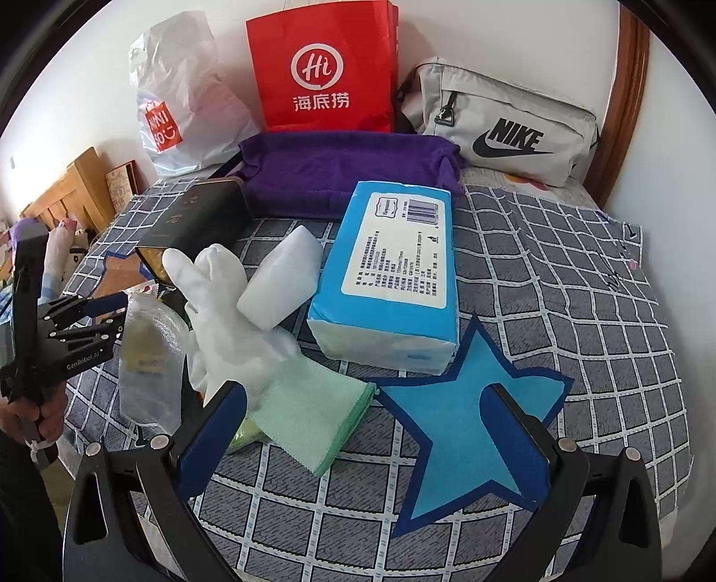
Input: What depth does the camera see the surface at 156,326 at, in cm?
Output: It's about 15.8 centimetres away.
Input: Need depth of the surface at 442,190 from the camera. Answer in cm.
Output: Close to 23.2 centimetres.
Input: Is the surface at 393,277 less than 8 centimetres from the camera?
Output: nope
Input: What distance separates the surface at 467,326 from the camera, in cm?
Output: Depth: 21.4 centimetres.
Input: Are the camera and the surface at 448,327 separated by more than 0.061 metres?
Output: yep
